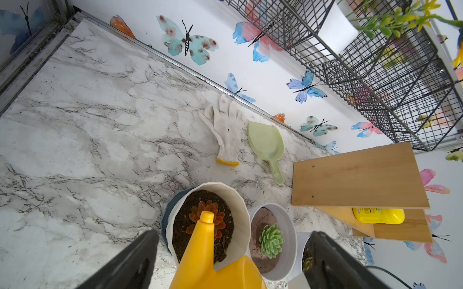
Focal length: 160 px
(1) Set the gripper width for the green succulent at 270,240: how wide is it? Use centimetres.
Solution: 5.0
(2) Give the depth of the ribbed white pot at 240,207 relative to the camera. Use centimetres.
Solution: 30.8
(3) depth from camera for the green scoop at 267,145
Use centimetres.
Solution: 55.3
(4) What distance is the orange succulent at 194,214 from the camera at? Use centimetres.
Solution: 27.4
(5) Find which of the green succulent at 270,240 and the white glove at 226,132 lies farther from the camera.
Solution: white glove
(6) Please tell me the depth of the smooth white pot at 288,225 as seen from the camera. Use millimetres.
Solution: 365
